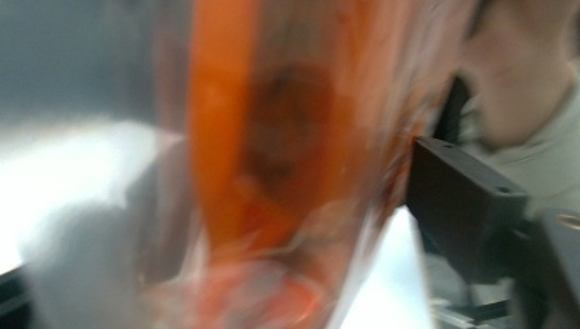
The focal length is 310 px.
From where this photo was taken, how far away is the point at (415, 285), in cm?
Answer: 31.6
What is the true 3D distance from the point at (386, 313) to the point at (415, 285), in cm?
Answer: 6.2
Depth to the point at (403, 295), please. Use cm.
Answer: 29.8
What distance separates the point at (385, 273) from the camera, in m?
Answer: 0.322
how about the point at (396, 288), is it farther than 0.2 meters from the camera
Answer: yes
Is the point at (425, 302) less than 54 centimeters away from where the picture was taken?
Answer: yes
